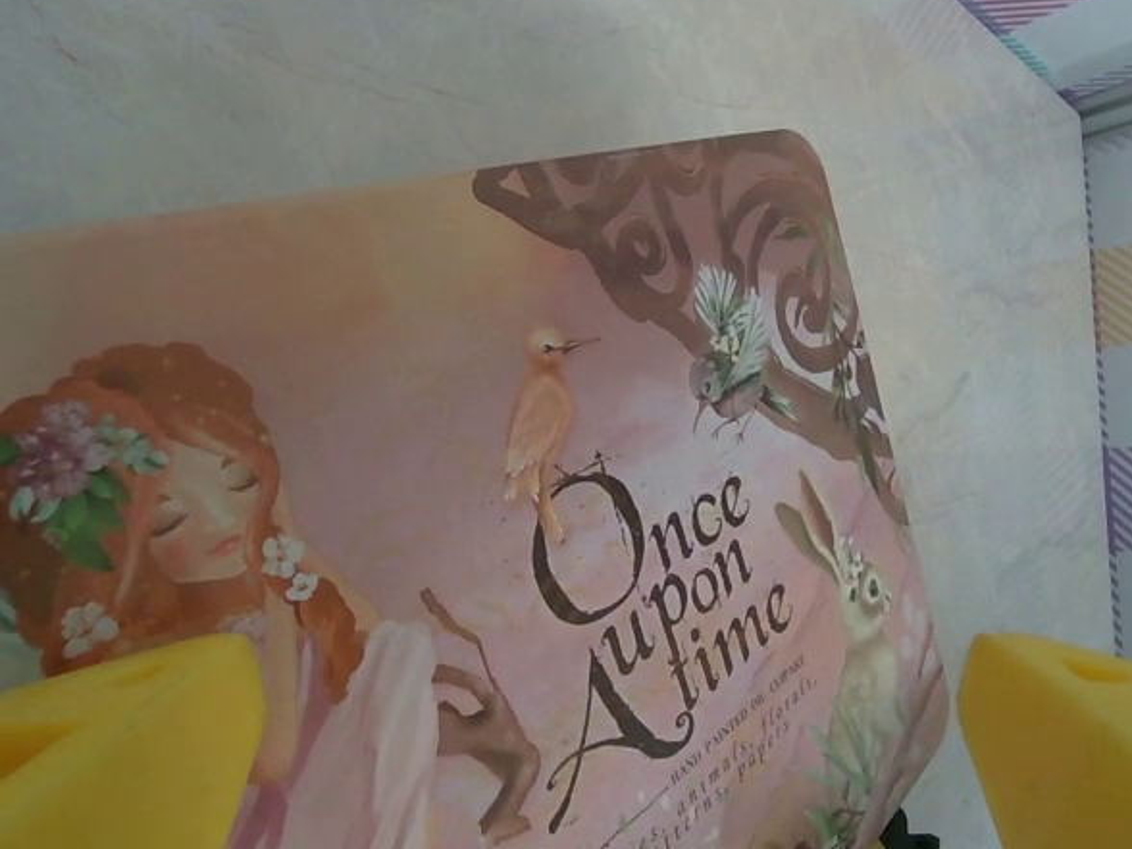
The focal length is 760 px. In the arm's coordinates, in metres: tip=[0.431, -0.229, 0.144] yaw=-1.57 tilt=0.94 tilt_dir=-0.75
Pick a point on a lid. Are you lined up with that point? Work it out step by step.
Lid: pixel (636, 407)
Going straight down, the gripper lands at: (455, 643)
Error right in the image: about 0.038 m
Error up in the image: about 0.041 m
Image right, in the arm's axes = (cos(yaw), sin(yaw)) = (cos(-1.57), sin(-1.57)) = (0.001, -1.000)
Image up, in the arm's axes = (-sin(yaw), cos(yaw)) = (1.000, 0.001)
Move = error right * image right + error up * image up = 0.038 * (0.001, -1.000) + 0.041 * (1.000, 0.001) = (0.041, -0.038) m
Goal = tip + move = (0.431, -0.229) + (0.041, -0.038) = (0.472, -0.267) m
Distance to move = sqrt(0.041^2 + (-0.038)^2) = 0.056 m
Lined up (within 0.02 m)? 0.056 >= 0.02, so no
